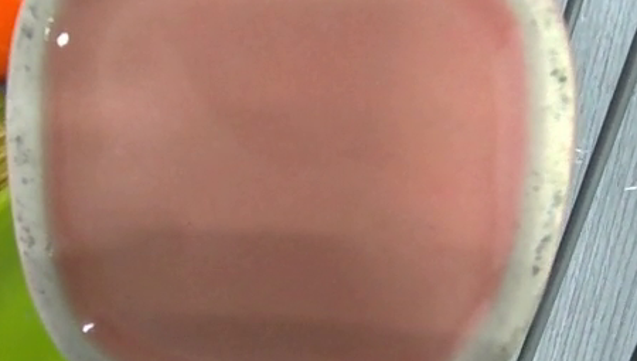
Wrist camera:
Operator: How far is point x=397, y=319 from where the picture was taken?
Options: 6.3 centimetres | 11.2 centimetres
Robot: 6.3 centimetres
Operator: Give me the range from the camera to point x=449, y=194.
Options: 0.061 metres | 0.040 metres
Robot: 0.061 metres
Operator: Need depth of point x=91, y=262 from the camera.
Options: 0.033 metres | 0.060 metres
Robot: 0.060 metres
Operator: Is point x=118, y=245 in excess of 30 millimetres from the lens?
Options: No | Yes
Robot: Yes
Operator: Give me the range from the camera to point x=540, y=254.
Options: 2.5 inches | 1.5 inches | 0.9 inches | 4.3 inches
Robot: 2.5 inches
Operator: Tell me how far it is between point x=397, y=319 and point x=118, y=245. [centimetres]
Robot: 2.9 centimetres
